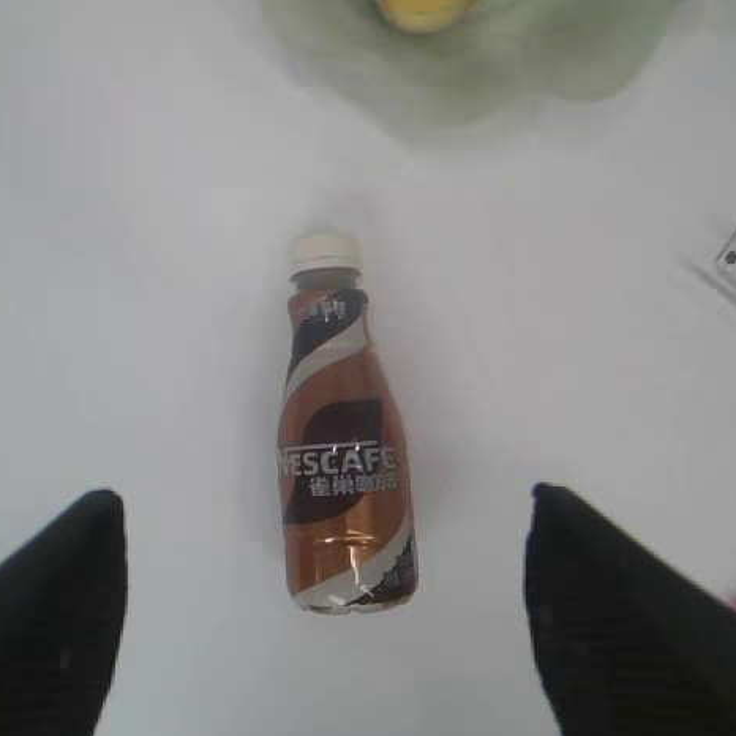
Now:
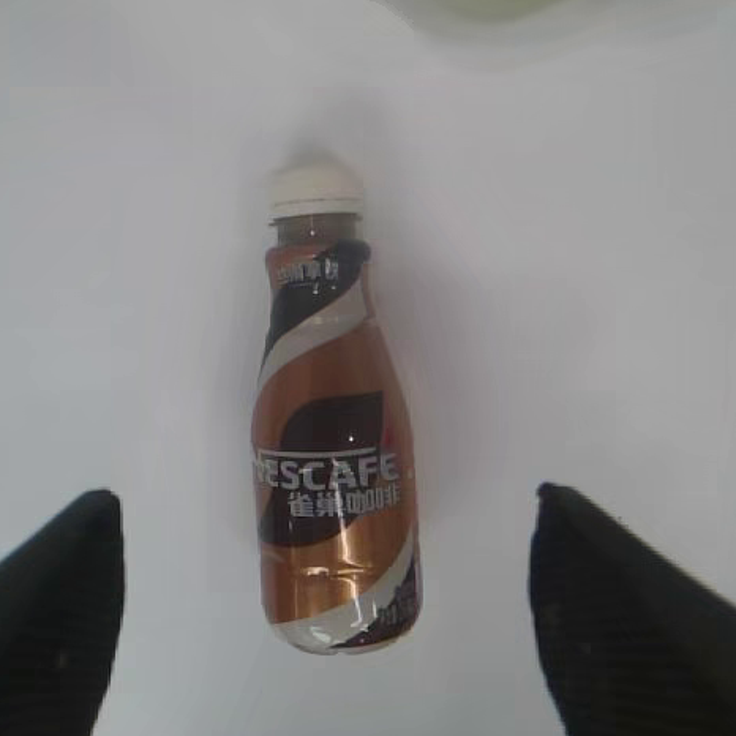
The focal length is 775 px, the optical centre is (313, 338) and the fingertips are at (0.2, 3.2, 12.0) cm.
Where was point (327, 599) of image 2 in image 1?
[340, 563]
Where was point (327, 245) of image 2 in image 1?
[336, 290]
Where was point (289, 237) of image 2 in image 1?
[306, 285]
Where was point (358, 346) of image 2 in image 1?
[362, 365]
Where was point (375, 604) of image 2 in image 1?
[380, 568]
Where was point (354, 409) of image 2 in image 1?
[360, 411]
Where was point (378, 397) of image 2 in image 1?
[378, 403]
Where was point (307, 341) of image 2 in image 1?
[321, 361]
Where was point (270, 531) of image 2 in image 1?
[294, 513]
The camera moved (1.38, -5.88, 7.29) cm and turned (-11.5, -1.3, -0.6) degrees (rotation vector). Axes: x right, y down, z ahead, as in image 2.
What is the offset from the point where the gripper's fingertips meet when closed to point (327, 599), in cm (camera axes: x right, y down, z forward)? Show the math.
Same point in image 1: (340, 563)
Lens distortion: small
Without the rotation = (340, 563) rotated by (11.5, 1.3, 0.6) degrees = (355, 402)
Disparity in y = 402 - 599 = -197 px
Pixels from centre = 402 - 338 = 64 px
Depth = (focal length * move down - pixels from centre * move ahead) / disparity = (775 * (-5.88) - 64 * 7.29) / (-197) = (-4557 - 466.56) / (-197) = -5023.56 / (-197) = 25.5 cm
Right of the camera = (x - centre x) * depth / focal length = (327 - 313) * 25.5 / 775 = 0.5 cm
Down from the camera = (y - centre y) * depth / focal length = (599 - 338) * 25.5 / 775 = 8.6 cm
Offset = (right, down, depth) - fingertips = (0.5, 8.6, 25.5) - (0.2, 3.2, 12.0) = (0.3, 5.4, 13.5) cm
Between the fingers? no
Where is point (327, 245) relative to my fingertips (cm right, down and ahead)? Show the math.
Same point in image 1: (336, 290)
Lens distortion: small
Without the rotation = (336, 290) rotated by (11.5, 1.3, 0.6) degrees = (356, 130)
Disparity in y = 130 - 245 = -115 px
Pixels from centre = 130 - 338 = -208 px
Depth = (focal length * move down - pixels from centre * move ahead) / disparity = (775 * (-5.88) - (-208) * 7.29) / (-115) = (-4557 - (-1516.32)) / (-115) = -3040.68 / (-115) = 26.4 cm
Right of the camera = (x - centre x) * depth / focal length = (327 - 313) * 26.4 / 775 = 0.5 cm
Down from the camera = (y - centre y) * depth / focal length = (245 - 338) * 26.4 / 775 = -3.2 cm
Offset = (right, down, depth) - fingertips = (0.5, -3.2, 26.4) - (0.2, 3.2, 12.0) = (0.3, -6.4, 14.4) cm
Between the fingers? no
